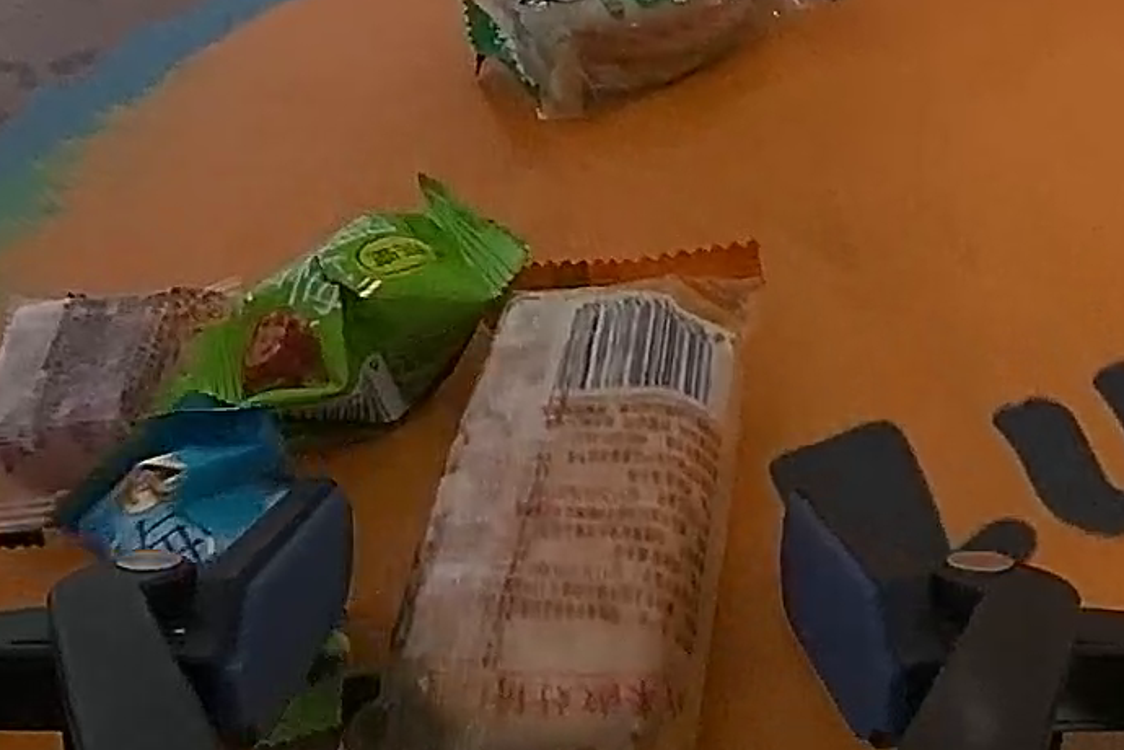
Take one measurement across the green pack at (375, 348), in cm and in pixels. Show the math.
Real span ≈ 3.1 cm
Opposite edges: (300, 261), (419, 400)
Apparent span = √((419 − 300)² + (400 − 261)²) = 183 px
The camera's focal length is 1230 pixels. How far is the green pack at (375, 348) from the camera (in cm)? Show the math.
Depth = focal length × real span ÷ apparent span = 1230 × 3.1 ÷ 183 = 20.8 cm
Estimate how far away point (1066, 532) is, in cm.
16.1
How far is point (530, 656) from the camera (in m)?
0.139
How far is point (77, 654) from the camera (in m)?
0.079
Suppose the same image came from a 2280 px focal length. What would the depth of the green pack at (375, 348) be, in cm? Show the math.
Depth = focal length × real span ÷ apparent span = 2280 × 3.1 ÷ 183 = 38.6 cm
